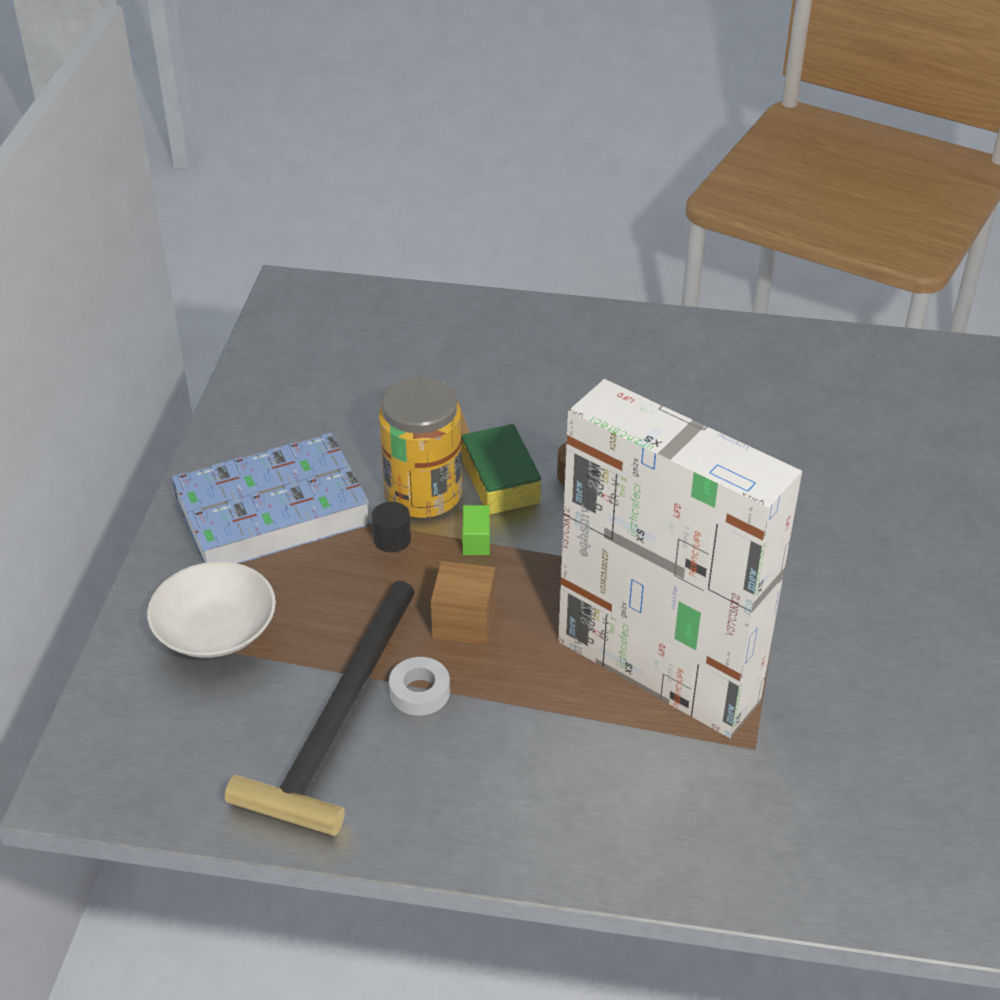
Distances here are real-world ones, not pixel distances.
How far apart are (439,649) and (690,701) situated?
0.870ft

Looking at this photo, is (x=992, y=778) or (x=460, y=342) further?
(x=460, y=342)

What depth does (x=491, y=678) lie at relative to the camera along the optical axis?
1.60 m

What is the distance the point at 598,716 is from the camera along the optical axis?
1.57 meters

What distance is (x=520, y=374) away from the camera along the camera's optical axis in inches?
77.19

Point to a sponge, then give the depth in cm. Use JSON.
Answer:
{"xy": [501, 468], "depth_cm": 177.4}

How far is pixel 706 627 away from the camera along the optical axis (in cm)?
147.4

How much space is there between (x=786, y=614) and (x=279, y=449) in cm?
59.9

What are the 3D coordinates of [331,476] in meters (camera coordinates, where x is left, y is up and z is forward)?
(0.189, 0.026, 1.773)

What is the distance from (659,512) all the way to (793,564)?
35.2 cm

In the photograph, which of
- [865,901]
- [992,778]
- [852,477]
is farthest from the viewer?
[852,477]

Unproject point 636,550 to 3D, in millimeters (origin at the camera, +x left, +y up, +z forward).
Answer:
(-127, -47, 1474)

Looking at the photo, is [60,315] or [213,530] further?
[60,315]

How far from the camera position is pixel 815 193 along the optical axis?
2588 mm

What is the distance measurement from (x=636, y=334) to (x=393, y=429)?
0.46 m

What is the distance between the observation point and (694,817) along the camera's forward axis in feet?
4.86

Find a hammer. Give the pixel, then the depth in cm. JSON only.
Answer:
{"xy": [324, 732], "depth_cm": 152.2}

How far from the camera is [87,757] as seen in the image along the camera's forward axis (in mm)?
1531

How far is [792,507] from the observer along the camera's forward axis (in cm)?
138.8
